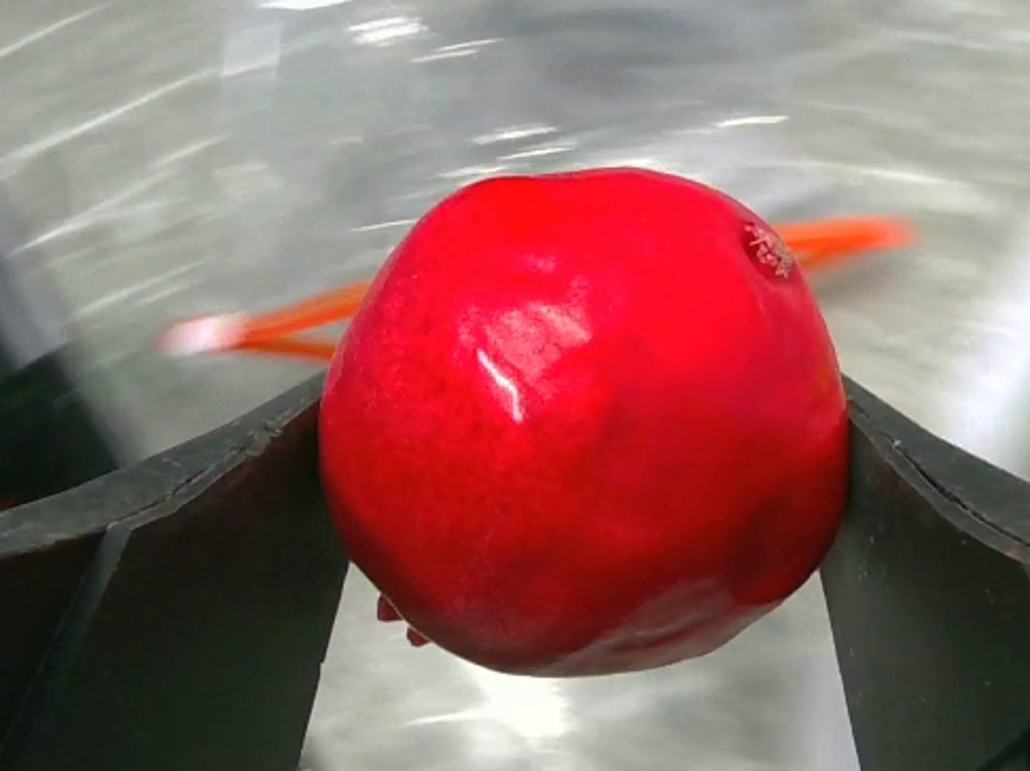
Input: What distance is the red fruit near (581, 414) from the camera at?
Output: 9.3 cm
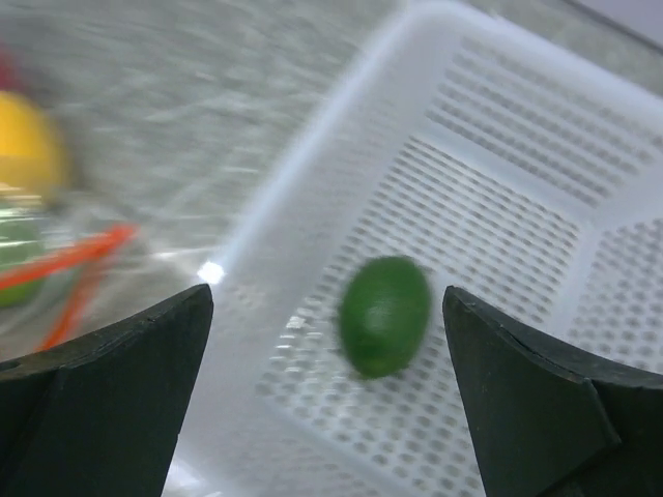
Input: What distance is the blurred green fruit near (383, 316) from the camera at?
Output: 26.4 cm
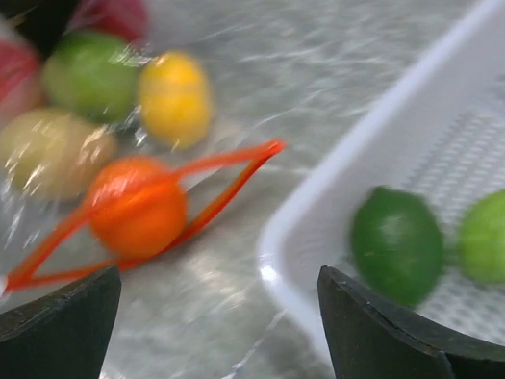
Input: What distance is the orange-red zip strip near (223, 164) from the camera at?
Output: 33.7 cm
